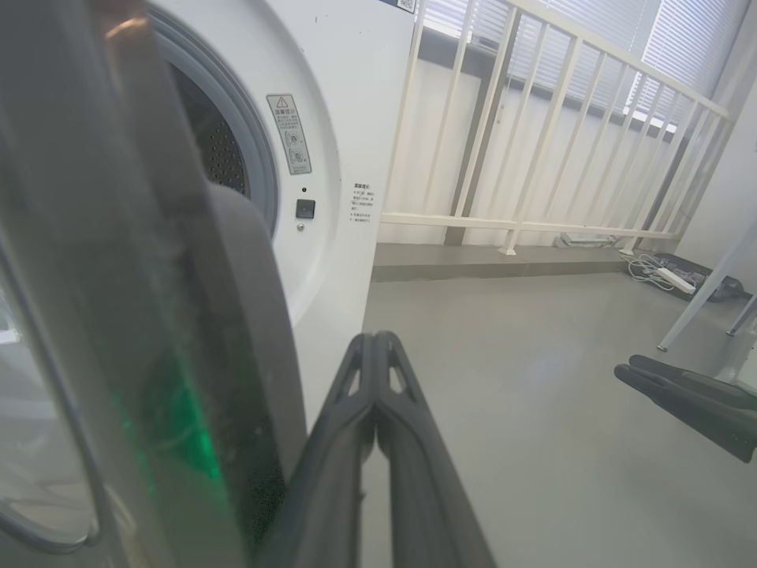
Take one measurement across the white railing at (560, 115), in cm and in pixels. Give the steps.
Physical span ≈ 76.3 cm
Endpoints: (532, 231), (582, 29)
Span in pixels = √((582 - 532)² + (231 - 29)²) = 208 px
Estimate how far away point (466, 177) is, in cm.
155.7
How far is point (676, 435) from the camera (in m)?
0.912
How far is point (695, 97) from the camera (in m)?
1.679
